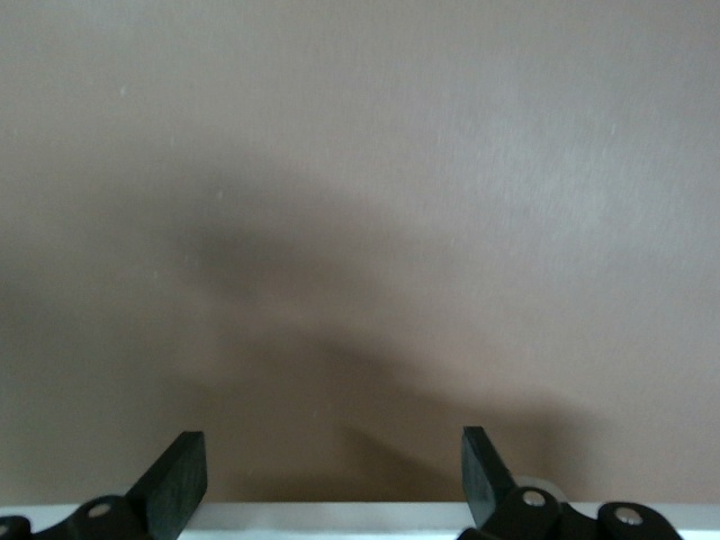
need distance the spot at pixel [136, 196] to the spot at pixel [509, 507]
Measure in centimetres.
Around 19.9 centimetres.

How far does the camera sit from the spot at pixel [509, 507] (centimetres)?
Around 10.2 centimetres.

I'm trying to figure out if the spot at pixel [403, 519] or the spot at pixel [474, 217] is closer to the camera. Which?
The spot at pixel [403, 519].

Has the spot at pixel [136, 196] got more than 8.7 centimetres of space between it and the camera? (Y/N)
Y.

